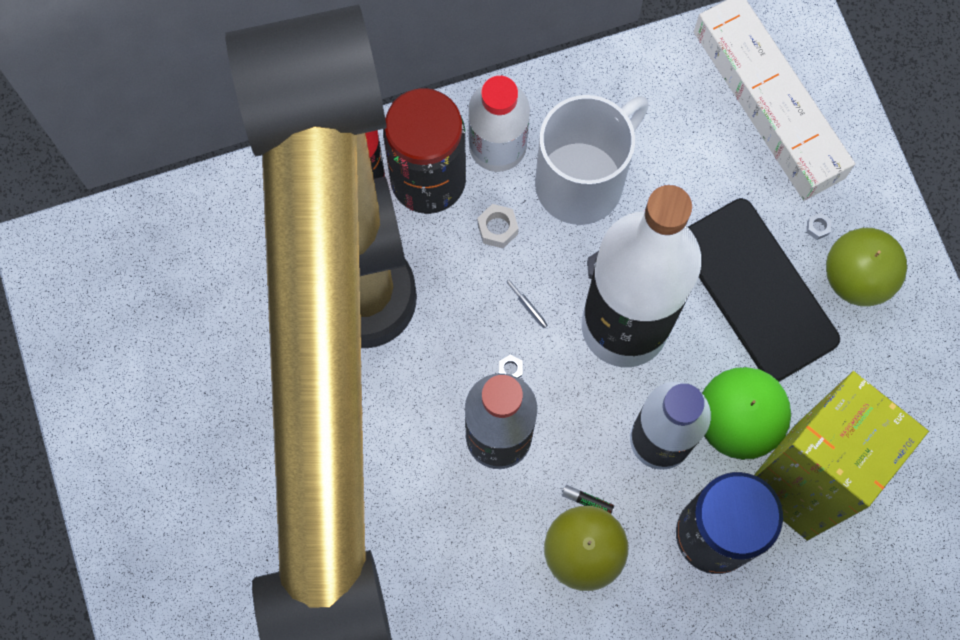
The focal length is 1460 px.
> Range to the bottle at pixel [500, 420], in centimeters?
From the viewpoint of this photo, the bottle at pixel [500, 420] is 109 cm away.
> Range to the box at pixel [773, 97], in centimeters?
From the viewpoint of this photo, the box at pixel [773, 97] is 128 cm away.
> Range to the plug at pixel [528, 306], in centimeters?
From the viewpoint of this photo, the plug at pixel [528, 306] is 126 cm away.
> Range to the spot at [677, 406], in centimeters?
From the viewpoint of this photo, the spot at [677, 406] is 109 cm away.
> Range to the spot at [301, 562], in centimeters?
From the viewpoint of this photo, the spot at [301, 562] is 87 cm away.
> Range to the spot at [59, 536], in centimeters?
From the viewpoint of this photo, the spot at [59, 536] is 189 cm away.
